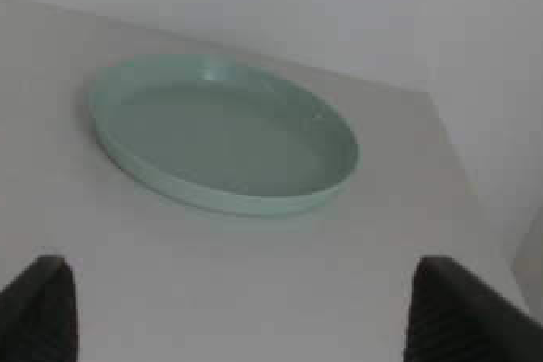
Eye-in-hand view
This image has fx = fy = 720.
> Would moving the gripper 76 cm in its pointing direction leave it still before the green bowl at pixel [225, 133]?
no
